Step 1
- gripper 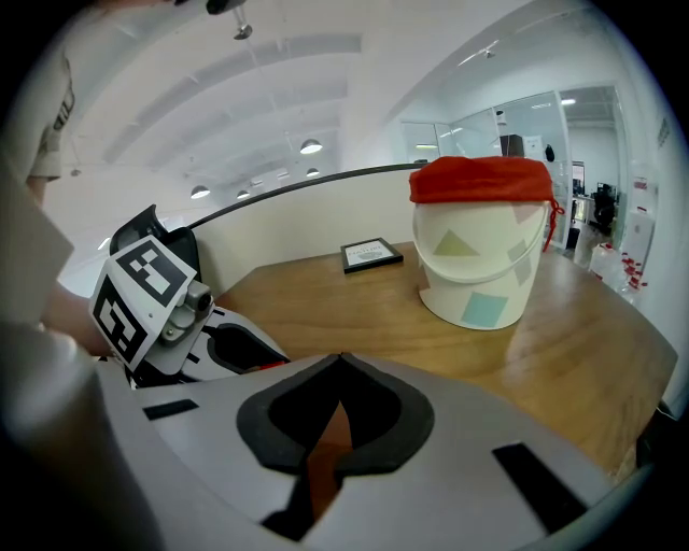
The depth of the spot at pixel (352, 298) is 30.0 centimeters.
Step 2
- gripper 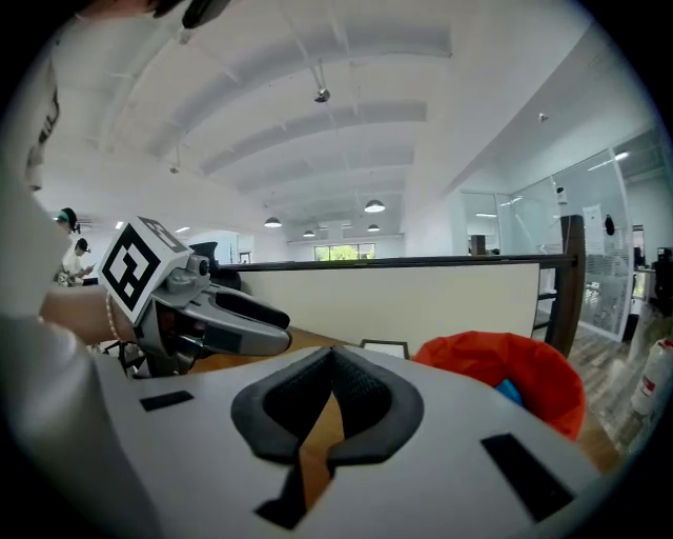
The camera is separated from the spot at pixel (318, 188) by 449.5 centimeters.
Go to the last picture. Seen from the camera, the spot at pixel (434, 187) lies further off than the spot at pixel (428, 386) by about 254.0 centimeters.
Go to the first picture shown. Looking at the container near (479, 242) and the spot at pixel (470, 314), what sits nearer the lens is the container near (479, 242).
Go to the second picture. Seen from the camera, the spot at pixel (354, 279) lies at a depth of 61.7 centimeters.
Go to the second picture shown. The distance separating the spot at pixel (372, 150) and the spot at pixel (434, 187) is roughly 164.2 centimeters.
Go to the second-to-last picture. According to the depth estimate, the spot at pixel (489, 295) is 14.0 centimeters from the camera.
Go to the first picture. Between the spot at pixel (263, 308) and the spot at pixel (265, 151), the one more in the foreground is the spot at pixel (263, 308).
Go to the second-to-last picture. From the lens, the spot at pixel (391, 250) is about 44.7 centimeters away.
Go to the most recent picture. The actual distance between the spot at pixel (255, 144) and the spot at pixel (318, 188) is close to 215.8 centimeters.
